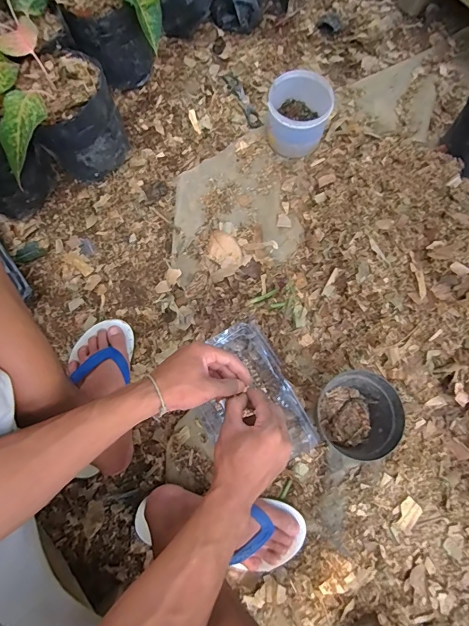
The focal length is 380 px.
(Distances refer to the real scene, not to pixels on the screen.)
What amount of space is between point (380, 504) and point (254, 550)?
210mm

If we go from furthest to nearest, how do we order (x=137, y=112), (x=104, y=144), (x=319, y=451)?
(x=137, y=112) → (x=104, y=144) → (x=319, y=451)

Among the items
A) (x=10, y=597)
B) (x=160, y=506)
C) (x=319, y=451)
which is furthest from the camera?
(x=319, y=451)

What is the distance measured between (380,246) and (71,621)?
670 millimetres

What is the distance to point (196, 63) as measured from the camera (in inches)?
33.52

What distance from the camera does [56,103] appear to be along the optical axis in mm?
645

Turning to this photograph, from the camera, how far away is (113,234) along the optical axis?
761 mm

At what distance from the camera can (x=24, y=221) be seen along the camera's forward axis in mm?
765

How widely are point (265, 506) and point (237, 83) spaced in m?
0.856

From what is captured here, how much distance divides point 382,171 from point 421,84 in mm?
328

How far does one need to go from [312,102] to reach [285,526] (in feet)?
2.585

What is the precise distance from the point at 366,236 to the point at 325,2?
29.71 inches

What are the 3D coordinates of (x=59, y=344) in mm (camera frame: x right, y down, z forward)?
(-321, 59, 694)

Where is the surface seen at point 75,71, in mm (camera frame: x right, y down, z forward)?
(-278, -421, 660)

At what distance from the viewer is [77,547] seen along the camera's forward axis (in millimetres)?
594

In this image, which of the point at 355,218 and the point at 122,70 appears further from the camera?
the point at 122,70

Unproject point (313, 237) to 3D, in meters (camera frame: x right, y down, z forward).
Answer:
(0.152, -0.144, 0.725)

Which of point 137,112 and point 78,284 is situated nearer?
point 78,284

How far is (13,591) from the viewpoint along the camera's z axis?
369mm

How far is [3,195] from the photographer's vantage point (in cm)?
69.0

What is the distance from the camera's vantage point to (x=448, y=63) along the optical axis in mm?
940

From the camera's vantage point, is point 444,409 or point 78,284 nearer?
point 444,409

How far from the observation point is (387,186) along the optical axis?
74.4 centimetres
